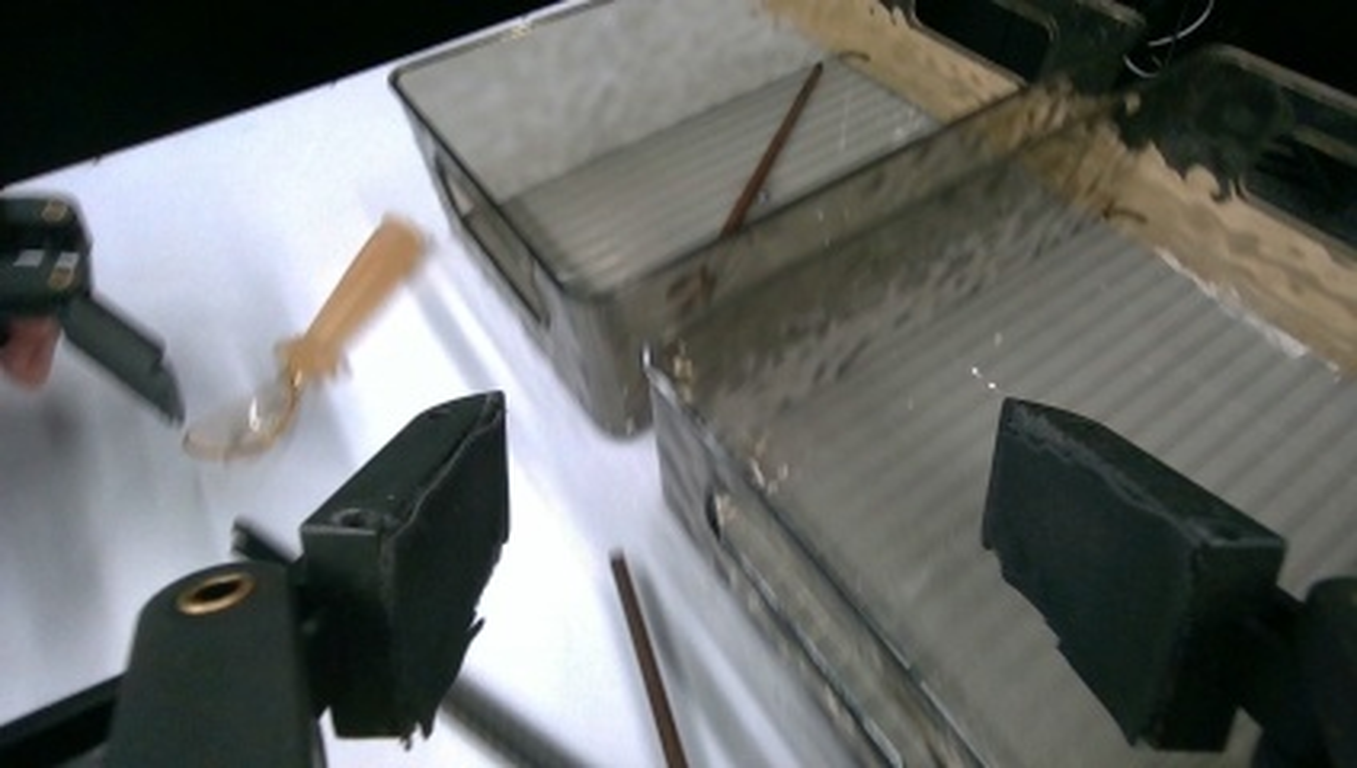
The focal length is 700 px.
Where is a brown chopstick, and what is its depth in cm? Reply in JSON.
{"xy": [641, 648], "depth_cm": 20.3}
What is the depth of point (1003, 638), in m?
0.21
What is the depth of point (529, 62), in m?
0.30
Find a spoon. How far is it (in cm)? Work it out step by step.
Location: (238, 430)
Opposite edges: (210, 458), (420, 234)
Size in the image = sqrt((420 - 210)^2 + (458 - 234)^2) = 307 px
Physical size ≈ 12.5 cm
Distance = focal length * physical size / size in the image = 700 * 12.5 / 307 = 28.5 cm
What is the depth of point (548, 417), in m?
0.26
